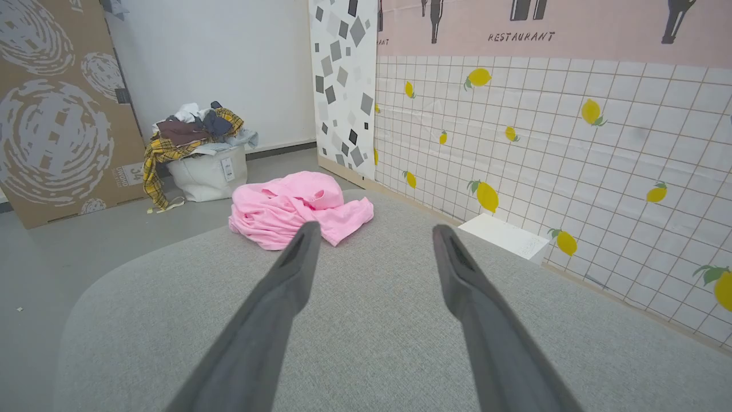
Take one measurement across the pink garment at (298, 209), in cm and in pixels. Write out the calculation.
Real size ≈ 21.8 cm
Edge pixels: (231, 215), (372, 204)
Size in pixels = √((372 − 231)² + (215 − 204)²) = 141 px
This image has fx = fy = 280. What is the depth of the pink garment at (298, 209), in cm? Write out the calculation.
Depth = focal length × real size / size in pixels = 280 × 21.8 / 141 = 43.3 cm
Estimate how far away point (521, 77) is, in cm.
74.3
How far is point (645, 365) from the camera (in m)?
0.240
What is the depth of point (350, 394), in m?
0.222
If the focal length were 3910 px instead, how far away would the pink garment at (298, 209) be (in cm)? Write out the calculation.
Depth = focal length × real size / size in pixels = 3910 × 21.8 / 141 = 604.5 cm
